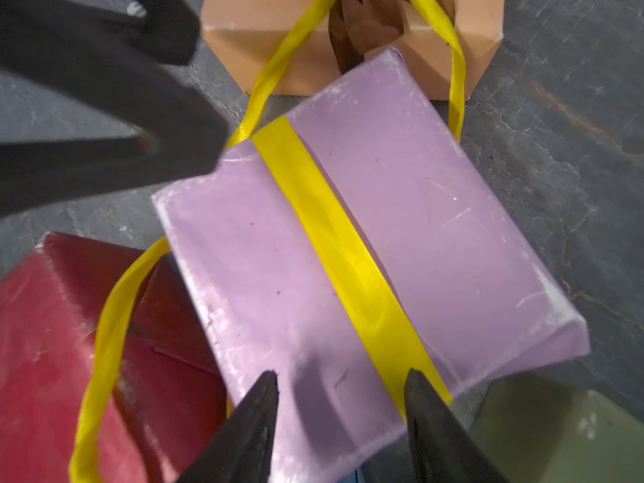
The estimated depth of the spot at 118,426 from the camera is 12 centimetres.
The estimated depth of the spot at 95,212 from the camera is 23 centimetres.
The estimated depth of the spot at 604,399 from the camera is 10 centimetres.
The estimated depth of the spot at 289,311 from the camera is 11 centimetres.
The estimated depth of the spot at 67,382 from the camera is 13 centimetres.
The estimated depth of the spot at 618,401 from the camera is 15 centimetres.
